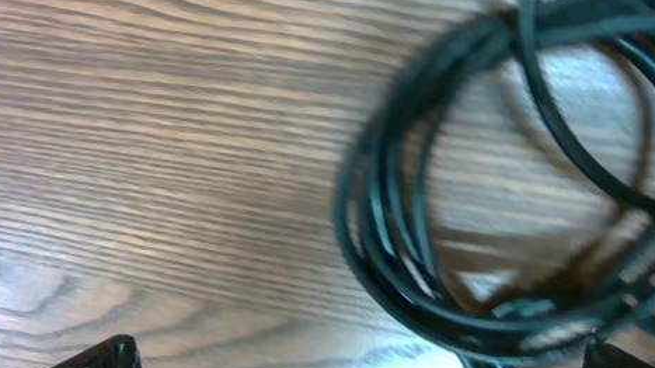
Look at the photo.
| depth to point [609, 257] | 13 centimeters |
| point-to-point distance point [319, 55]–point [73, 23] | 9 centimeters |
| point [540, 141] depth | 13 centimeters |
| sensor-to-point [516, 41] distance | 13 centimeters |
